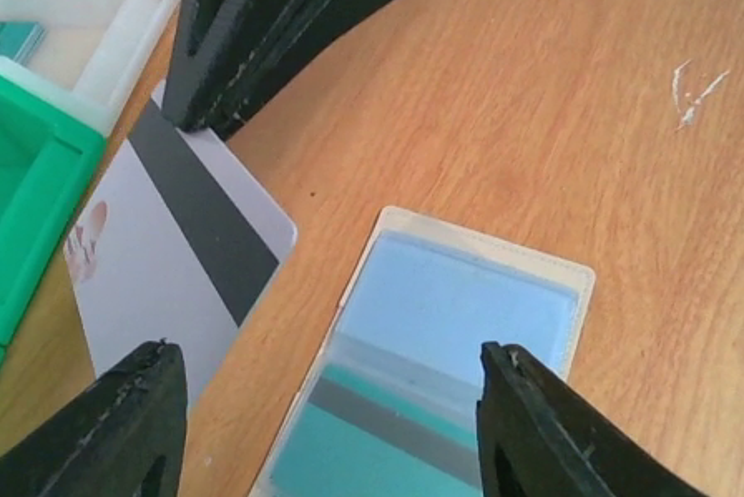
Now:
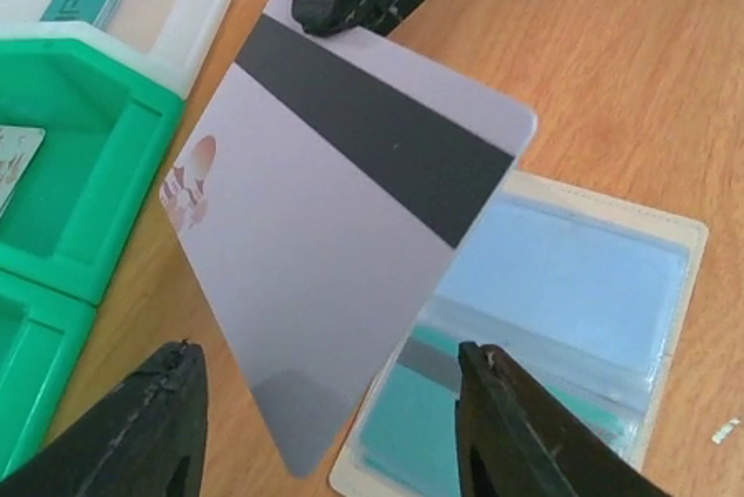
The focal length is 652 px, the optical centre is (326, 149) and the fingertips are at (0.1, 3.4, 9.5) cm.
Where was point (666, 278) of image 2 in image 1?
[558, 320]
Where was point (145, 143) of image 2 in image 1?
[64, 181]
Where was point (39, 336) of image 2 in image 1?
out of view
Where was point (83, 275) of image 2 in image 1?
out of view
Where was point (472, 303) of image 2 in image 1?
[379, 343]
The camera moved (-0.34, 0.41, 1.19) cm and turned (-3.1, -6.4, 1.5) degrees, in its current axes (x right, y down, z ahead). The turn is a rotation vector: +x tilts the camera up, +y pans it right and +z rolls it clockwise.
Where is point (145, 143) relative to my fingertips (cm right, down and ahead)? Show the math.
In image 1: (64, 181)
Lens distortion: small
Corrected for the turn = (64, 181) rotated by (3.1, 6.4, -1.5) degrees = (146, 151)
Parallax in y = 151 - 143 = 8 px, too small to triangulate
Depth by eye: about 34.3 cm
Right of the camera = (x - centre x) * depth / focal length = (145 - 326) * 34.3 / 652 = -9.5 cm
Down from the camera = (y - centre y) * depth / focal length = (143 - 149) * 34.3 / 652 = -0.3 cm
Offset = (right, down, depth) - fingertips = (-9.5, -0.3, 34.3) - (0.1, 3.4, 9.5) = (-9.6, -3.7, 24.8) cm
Would the fingertips close on that exact spot? no
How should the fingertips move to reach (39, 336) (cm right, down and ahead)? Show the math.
In image 1: out of view, so can't triangulate
Depth by eye: about 29.1 cm
Right of the camera: about -13.0 cm
Down from the camera: about 8.4 cm
Offset = (right, down, depth) - fingertips = (-13.0, 8.4, 29.1) - (0.1, 3.4, 9.5) = (-13.1, 5.0, 19.6) cm
Would the fingertips close on that exact spot? no
